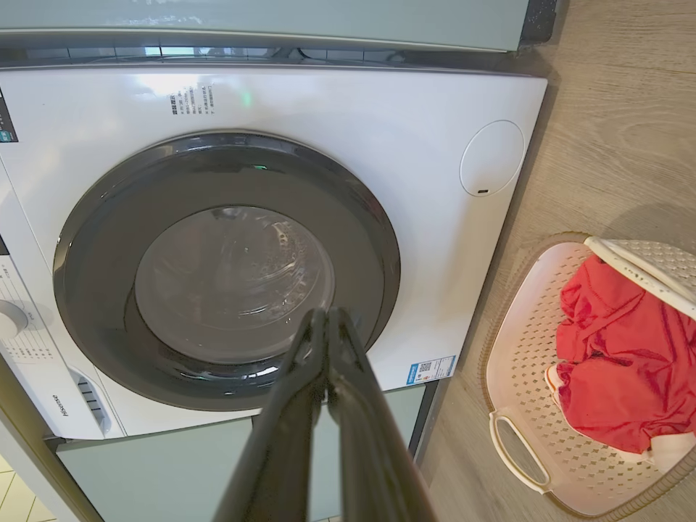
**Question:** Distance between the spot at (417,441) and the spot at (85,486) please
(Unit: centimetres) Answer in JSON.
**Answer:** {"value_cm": 77.1}

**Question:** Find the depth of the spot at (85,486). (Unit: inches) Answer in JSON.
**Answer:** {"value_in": 26.1}

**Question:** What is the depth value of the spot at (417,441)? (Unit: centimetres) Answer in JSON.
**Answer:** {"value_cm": 96.4}

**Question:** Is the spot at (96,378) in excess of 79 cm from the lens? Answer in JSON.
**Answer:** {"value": false}

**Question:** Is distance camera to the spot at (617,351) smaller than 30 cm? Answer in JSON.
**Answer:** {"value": false}

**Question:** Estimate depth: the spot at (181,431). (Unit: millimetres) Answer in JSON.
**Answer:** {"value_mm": 659}

